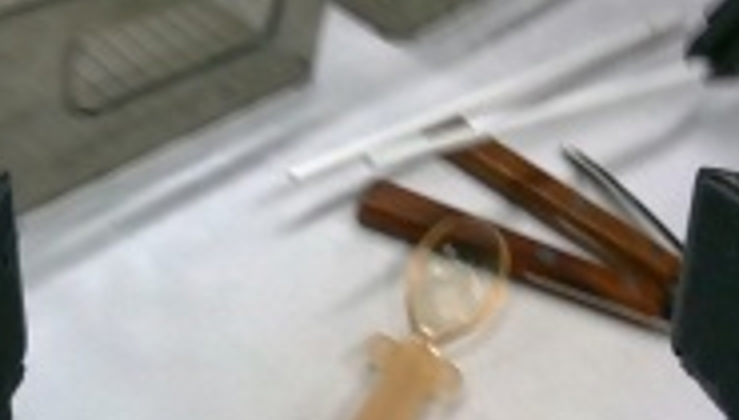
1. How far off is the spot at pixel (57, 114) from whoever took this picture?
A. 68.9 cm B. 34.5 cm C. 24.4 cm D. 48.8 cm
C
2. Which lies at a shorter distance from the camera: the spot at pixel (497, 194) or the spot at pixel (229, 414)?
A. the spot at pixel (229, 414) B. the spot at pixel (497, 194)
A
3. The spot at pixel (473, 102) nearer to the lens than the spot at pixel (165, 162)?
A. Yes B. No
B
